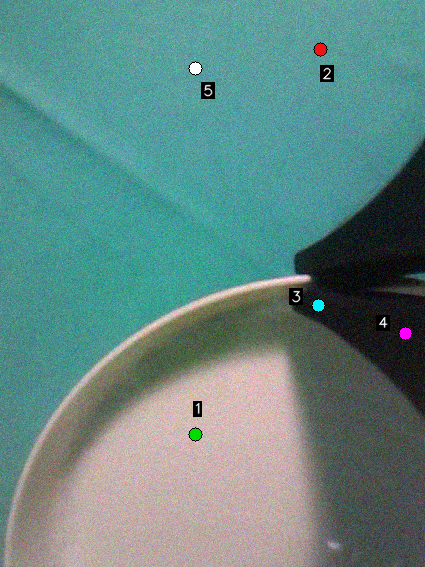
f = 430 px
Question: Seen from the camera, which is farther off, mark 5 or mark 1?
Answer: Mark 5.

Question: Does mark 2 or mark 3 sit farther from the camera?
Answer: Mark 2.

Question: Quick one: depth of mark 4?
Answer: 6.7 cm.

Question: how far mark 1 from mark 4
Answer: 8.1 cm.

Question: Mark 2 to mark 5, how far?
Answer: 5.3 cm.

